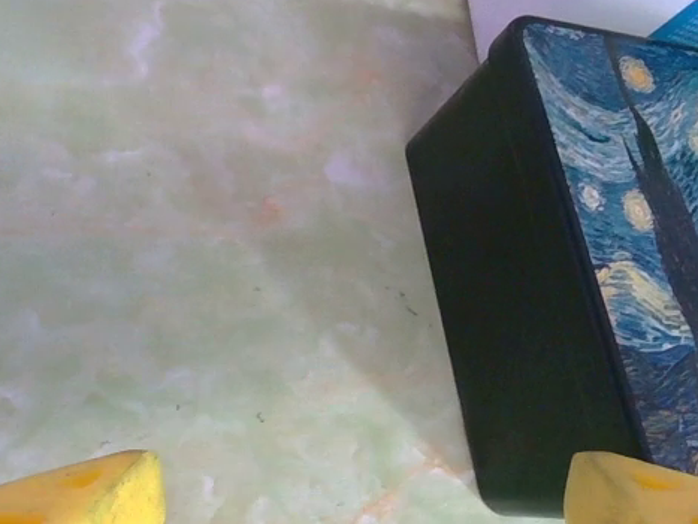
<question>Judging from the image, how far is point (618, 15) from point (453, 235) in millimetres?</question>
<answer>123 mm</answer>
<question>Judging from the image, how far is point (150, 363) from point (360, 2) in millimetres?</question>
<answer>210 mm</answer>
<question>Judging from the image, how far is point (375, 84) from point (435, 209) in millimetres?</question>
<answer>75 mm</answer>
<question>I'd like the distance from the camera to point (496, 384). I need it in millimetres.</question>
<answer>220 mm</answer>
